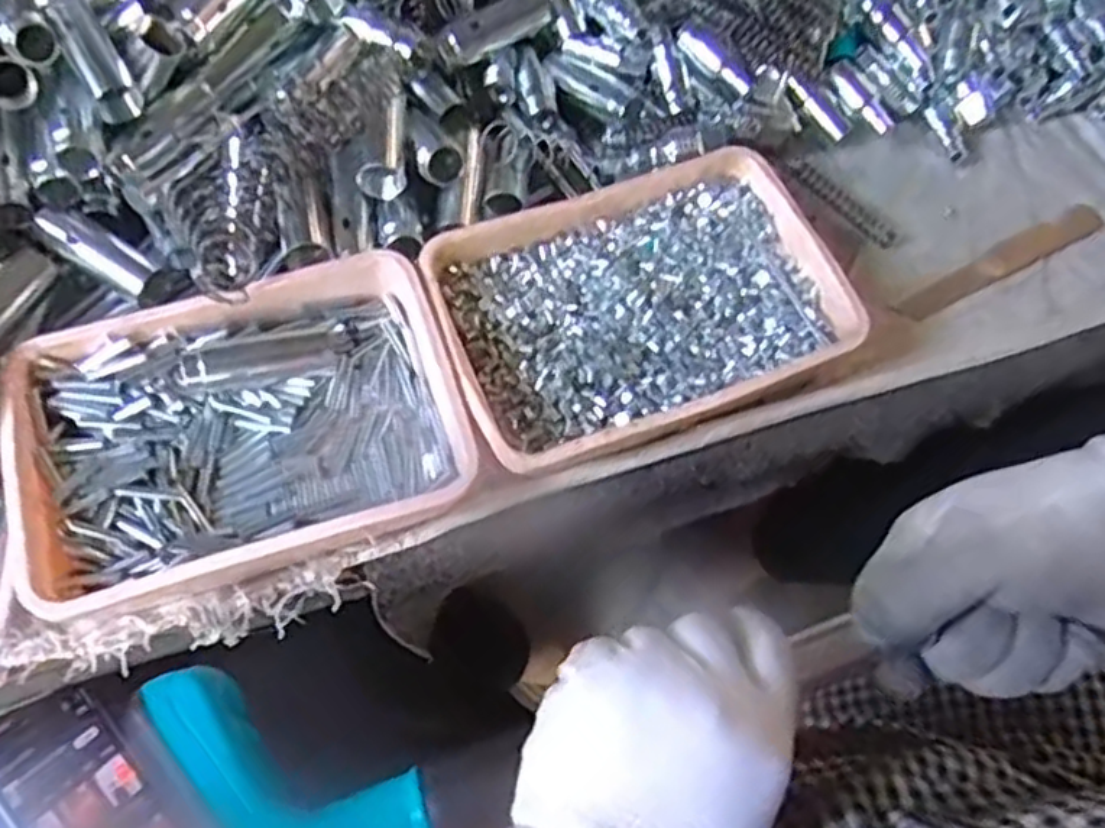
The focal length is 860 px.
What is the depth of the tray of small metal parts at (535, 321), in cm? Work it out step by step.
Opposite edges: (457, 374), (830, 249)
Physical span ≈ 20.4 cm
Span in pixels = √((830 - 457)² + (374 - 249)²) = 393 px
Depth = focal length · physical span / span in pixels = 860 · 20.4 / 393 = 44.6 cm
